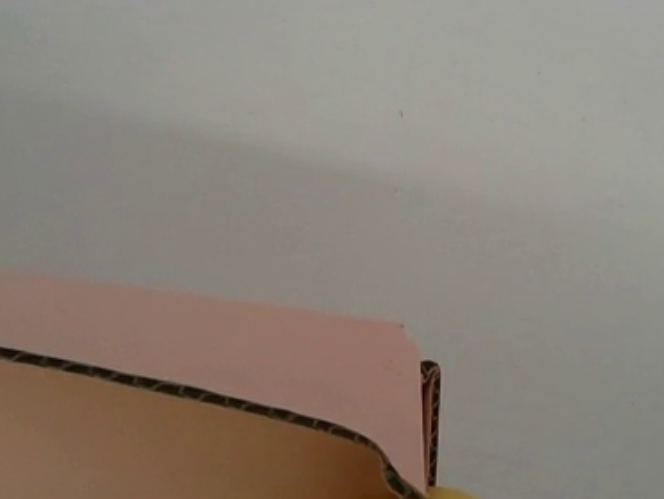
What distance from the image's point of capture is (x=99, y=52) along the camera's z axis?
0.241 m

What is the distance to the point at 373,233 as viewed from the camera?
0.730 ft

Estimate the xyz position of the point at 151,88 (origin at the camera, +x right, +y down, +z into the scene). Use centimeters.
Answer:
(-5.9, -5.3, 23.7)

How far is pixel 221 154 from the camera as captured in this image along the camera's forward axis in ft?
0.754

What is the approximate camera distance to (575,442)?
0.202 meters

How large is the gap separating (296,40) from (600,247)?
0.413 ft

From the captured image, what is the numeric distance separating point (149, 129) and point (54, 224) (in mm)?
42

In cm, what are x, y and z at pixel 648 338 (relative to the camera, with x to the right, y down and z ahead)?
(10.1, 2.9, 21.4)

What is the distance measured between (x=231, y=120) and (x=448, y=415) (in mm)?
117

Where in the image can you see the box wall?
[93, 449]

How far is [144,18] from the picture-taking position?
0.246 meters

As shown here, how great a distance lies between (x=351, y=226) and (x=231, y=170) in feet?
0.138

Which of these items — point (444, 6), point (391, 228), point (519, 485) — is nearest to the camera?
point (519, 485)

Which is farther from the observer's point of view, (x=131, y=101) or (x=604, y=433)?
(x=131, y=101)

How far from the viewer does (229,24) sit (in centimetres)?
24.8

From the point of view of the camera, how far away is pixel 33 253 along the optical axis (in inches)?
8.47

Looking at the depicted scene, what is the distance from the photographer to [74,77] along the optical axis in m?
0.237
